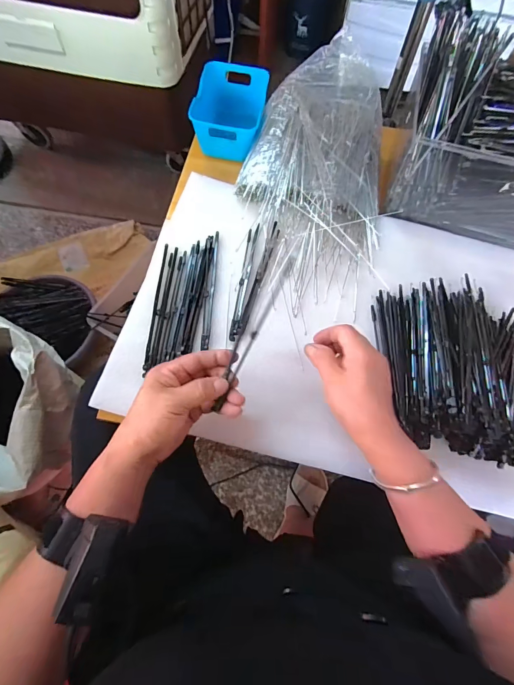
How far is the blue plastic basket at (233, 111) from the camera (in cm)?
55.7
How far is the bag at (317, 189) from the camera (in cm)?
48.8
